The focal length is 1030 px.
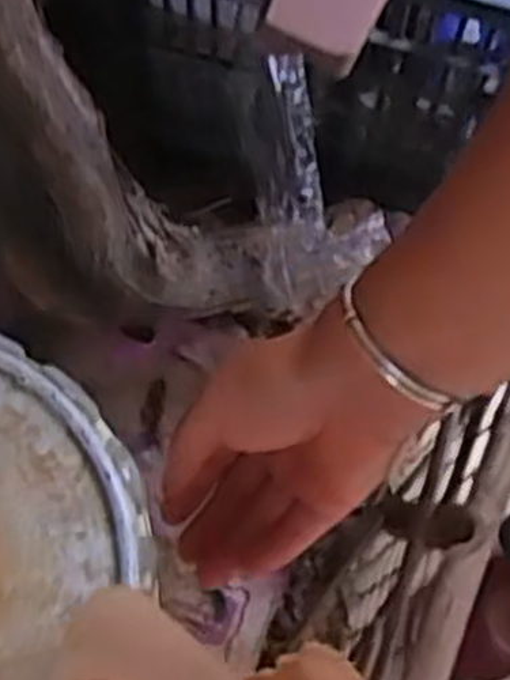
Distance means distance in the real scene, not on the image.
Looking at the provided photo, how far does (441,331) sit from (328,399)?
0.195 feet

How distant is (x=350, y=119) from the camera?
2.701 feet

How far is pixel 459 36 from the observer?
688 millimetres

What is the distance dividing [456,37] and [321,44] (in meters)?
0.195

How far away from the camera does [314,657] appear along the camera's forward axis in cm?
31.4

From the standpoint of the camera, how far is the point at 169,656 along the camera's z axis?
1.112ft

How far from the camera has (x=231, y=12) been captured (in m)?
0.727

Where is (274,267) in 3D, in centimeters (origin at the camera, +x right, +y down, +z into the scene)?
(1.4, -5.4, 75.8)

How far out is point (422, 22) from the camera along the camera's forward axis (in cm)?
69.4

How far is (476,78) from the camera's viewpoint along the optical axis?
0.715 metres

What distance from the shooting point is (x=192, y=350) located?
39.32 inches

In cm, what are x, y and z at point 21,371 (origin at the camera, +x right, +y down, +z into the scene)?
(-14.4, 1.9, 63.0)

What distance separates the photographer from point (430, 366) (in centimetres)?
37.7

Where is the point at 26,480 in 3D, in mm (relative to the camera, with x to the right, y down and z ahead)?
(-134, 81, 608)

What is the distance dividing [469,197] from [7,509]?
365 mm

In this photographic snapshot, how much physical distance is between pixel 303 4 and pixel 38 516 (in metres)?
0.324

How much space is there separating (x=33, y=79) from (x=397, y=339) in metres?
0.239
